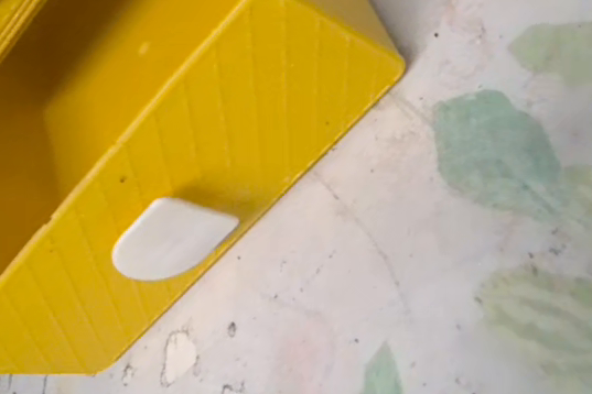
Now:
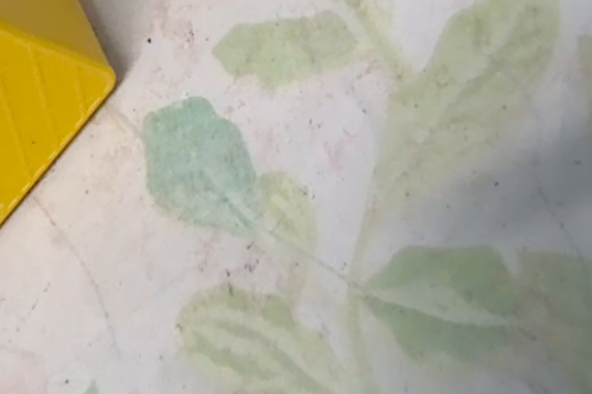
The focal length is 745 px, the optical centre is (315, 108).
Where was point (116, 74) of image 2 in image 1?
[405, 64]
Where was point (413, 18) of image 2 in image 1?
out of view
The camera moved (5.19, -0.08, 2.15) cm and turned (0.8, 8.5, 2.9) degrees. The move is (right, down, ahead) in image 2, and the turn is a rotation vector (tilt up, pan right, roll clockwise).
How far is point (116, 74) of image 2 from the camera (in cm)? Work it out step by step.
Match in image 1: (405, 64)
Lens distortion: small
Corrected for the turn = (405, 64) rotated by (-0.8, -8.5, -2.9) degrees = (292, 73)
Disparity in x = 292 − 116 = 176 px
Pixels from centre = 292 − 315 = -23 px
Depth = (focal length × move right − pixels from centre × move ahead) ÷ disparity = (745 × 5.19 − (-23) × 2.15) ÷ 176 = (3866.55 − (-49.45)) ÷ 176 = 3916 ÷ 176 = 22.2 cm
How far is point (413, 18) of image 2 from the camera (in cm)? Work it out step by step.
Match in image 1: out of view, so can't triangulate
Estimated depth ≈ 17.4 cm
